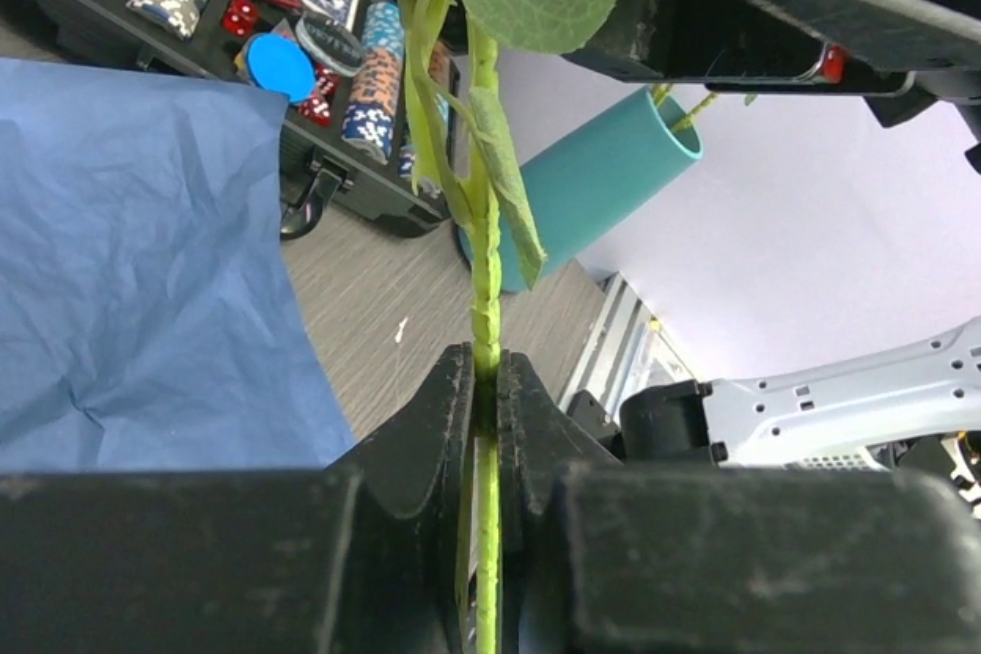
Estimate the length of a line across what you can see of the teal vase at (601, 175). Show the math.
Actual size ~ 8.2 cm
Endpoints: (570, 132), (629, 214)
Size in the image = sqrt((629 - 570)**2 + (214 - 132)**2) = 101 px
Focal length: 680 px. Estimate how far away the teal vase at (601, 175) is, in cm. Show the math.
Distance from the camera = focal length * actual size / size in the image = 680 * 8.2 / 101 = 55.2 cm
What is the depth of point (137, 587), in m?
0.030
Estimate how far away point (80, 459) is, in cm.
32.7
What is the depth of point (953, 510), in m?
0.033
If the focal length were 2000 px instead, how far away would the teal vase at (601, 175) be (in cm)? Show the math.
Distance from the camera = focal length * actual size / size in the image = 2000 * 8.2 / 101 = 162.4 cm
